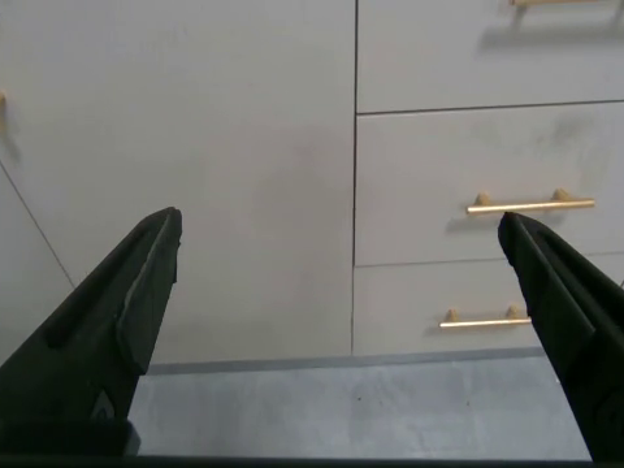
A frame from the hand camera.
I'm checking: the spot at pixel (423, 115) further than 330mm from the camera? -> yes
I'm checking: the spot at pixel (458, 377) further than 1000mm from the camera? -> no
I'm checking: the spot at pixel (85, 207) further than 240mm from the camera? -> yes
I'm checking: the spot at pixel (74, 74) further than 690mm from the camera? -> no
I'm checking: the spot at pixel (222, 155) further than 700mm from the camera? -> no
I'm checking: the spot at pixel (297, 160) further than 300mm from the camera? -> yes
